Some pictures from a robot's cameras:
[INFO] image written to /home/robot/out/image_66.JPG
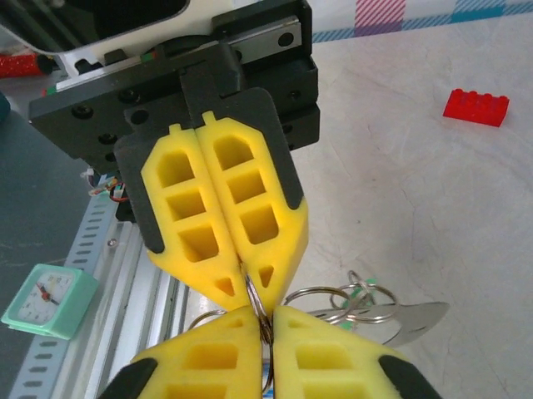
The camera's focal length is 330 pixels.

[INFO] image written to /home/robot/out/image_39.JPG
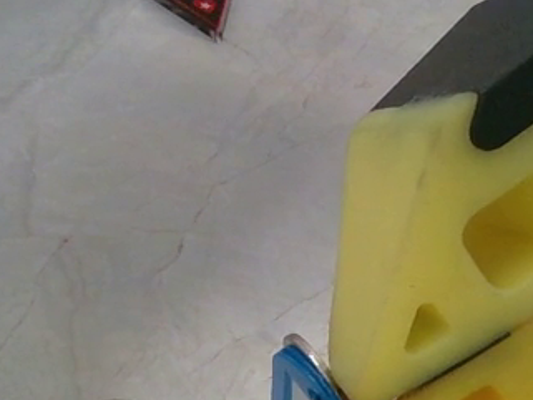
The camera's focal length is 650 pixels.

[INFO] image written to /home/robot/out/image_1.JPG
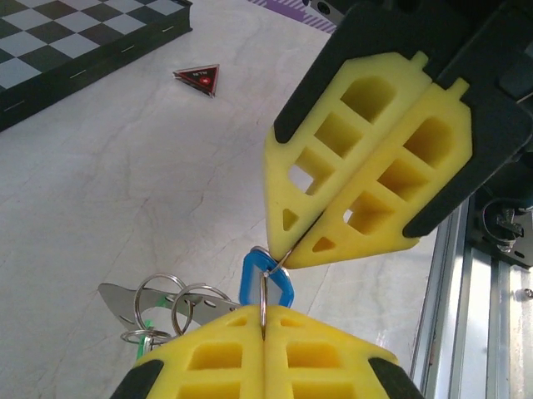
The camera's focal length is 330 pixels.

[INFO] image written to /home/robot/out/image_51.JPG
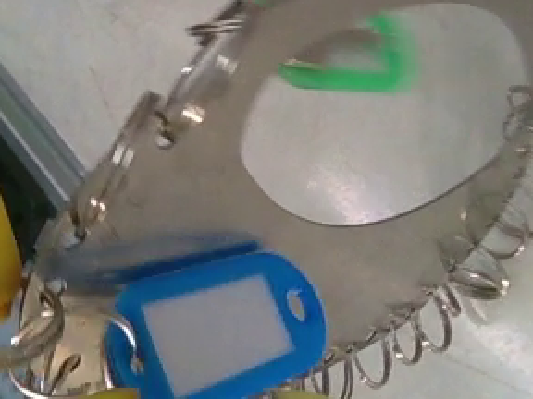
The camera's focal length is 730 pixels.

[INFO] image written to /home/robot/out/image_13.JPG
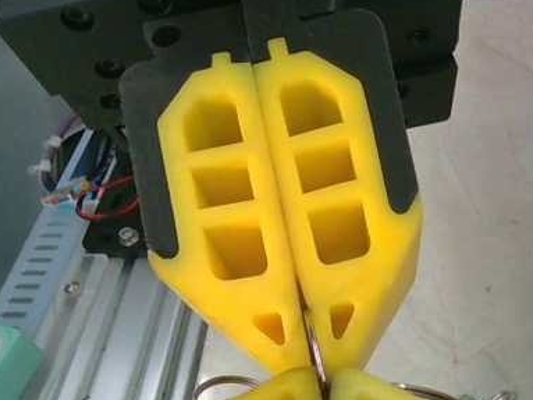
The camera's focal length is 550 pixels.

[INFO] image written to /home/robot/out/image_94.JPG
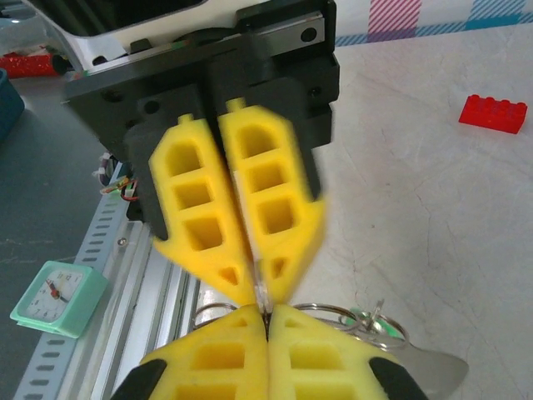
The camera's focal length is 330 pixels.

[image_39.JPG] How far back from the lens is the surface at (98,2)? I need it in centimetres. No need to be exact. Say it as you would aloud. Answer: forty-four centimetres
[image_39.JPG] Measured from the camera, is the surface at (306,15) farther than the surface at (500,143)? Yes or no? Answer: yes
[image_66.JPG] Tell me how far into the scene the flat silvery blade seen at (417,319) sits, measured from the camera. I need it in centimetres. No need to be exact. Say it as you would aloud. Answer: twenty-seven centimetres
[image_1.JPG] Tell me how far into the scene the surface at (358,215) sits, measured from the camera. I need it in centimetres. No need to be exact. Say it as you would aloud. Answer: ten centimetres
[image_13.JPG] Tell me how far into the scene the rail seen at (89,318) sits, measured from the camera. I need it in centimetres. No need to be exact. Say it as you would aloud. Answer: thirty-six centimetres
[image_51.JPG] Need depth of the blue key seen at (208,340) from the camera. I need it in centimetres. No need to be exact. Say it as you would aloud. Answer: ten centimetres
